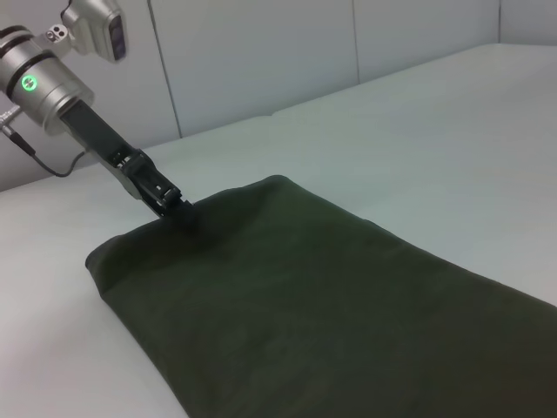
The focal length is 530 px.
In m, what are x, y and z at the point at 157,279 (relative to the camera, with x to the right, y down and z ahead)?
(-0.113, 0.063, 0.476)

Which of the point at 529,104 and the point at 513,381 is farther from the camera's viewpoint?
the point at 529,104

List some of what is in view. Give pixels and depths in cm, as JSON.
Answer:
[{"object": "pale panelled wall", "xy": [262, 61], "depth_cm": 93.2}]

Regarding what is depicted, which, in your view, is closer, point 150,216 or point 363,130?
point 150,216

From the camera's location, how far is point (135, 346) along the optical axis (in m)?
0.396

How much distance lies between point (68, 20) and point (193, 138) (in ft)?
1.249

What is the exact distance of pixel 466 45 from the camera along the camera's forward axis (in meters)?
1.160

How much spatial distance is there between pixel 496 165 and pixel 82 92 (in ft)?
1.437

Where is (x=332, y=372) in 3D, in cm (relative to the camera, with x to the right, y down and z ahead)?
(3.1, 10.2, 33.4)

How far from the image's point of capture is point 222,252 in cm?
50.8

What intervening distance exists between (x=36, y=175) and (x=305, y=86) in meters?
0.488

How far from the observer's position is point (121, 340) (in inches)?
15.88

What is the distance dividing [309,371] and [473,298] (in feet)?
0.435

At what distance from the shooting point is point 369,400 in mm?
309

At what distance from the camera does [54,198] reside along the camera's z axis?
2.339 feet

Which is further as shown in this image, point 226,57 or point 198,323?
point 226,57

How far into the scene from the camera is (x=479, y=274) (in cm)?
40.6

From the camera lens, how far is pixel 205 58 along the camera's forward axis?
879 mm
